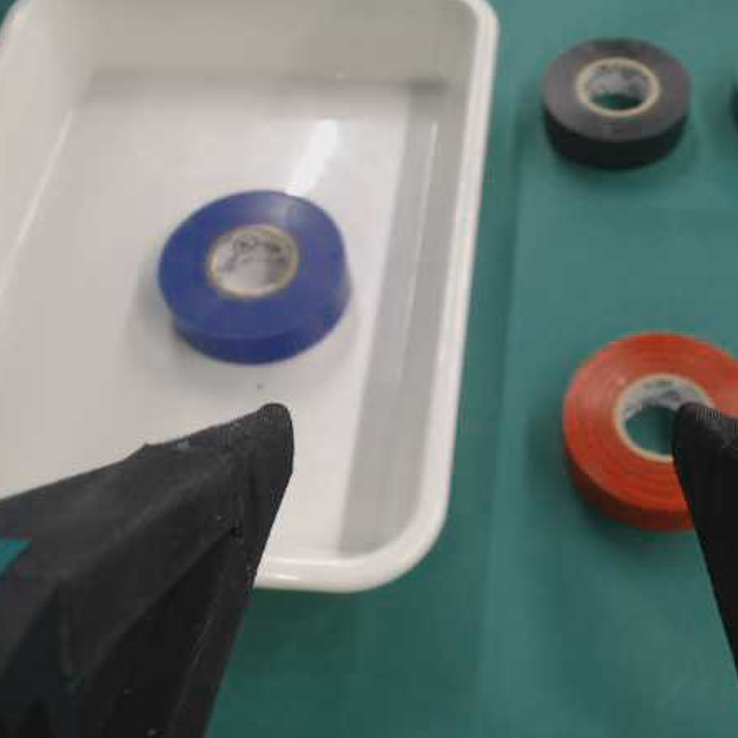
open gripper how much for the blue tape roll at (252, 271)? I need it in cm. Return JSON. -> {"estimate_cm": 7.0}
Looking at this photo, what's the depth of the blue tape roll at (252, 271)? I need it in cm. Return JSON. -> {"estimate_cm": 43.5}
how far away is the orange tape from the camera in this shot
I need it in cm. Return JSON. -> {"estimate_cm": 39.2}
